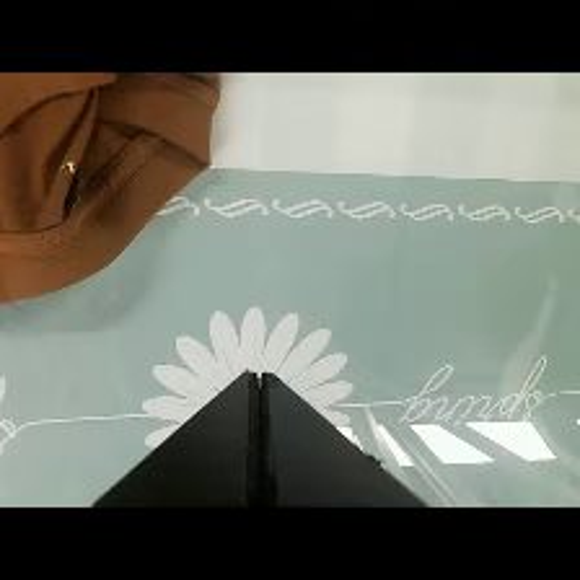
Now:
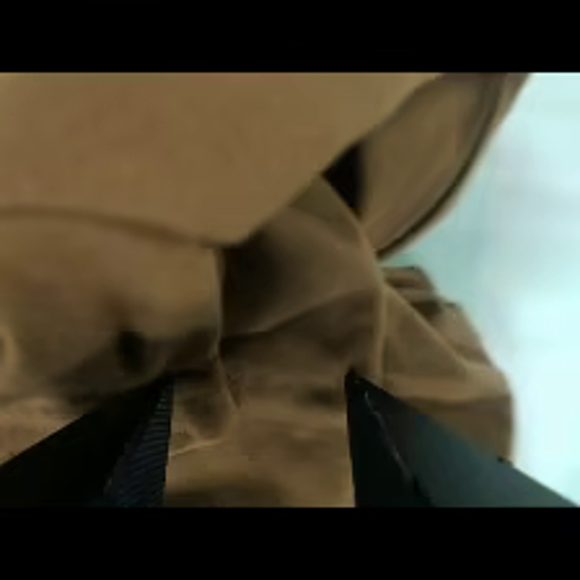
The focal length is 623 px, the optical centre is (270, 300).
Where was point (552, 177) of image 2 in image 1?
out of view
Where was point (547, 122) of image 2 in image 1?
out of view
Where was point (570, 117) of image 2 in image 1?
out of view
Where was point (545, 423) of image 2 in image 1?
out of view
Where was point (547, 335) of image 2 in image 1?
out of view
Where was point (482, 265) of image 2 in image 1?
out of view
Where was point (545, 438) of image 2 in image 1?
out of view
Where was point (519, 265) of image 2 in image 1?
out of view
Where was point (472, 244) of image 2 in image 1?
out of view
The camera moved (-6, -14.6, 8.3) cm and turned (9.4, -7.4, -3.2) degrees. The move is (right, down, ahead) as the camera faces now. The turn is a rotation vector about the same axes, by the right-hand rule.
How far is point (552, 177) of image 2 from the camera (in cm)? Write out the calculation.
In image 1: out of view, so can't triangulate
Depth by eye ≈ 19.9 cm
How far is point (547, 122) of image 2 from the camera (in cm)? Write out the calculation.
In image 1: out of view, so can't triangulate
Depth by eye ≈ 19.6 cm
